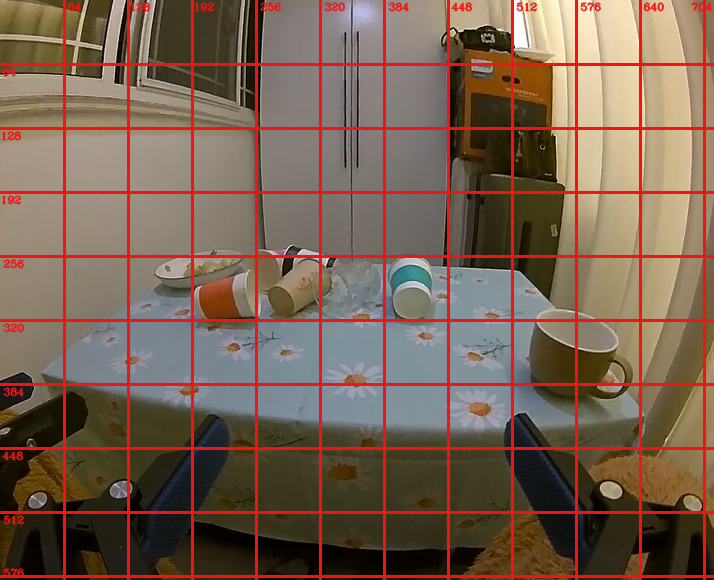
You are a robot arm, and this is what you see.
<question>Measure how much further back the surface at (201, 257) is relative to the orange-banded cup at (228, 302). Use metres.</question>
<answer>0.302 m</answer>
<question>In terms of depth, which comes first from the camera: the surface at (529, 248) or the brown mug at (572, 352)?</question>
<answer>the brown mug at (572, 352)</answer>
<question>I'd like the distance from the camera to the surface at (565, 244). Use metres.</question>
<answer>1.208 m</answer>
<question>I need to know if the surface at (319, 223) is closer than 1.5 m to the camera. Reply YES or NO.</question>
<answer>NO</answer>
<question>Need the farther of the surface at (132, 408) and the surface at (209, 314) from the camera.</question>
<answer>the surface at (209, 314)</answer>
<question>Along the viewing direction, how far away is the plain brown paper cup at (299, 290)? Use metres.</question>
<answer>0.499 m</answer>
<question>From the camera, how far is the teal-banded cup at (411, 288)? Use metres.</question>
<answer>0.472 m</answer>
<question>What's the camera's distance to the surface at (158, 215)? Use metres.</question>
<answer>1.000 m</answer>
